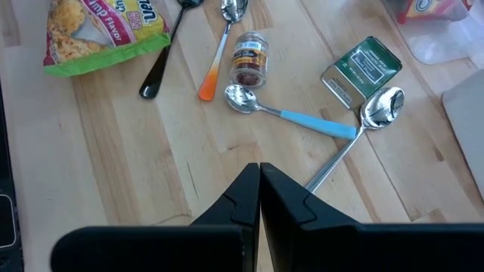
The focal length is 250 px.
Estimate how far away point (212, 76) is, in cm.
28.6
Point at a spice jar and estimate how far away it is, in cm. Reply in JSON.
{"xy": [247, 59], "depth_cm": 25.7}
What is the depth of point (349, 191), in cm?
26.9
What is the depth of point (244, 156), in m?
0.264
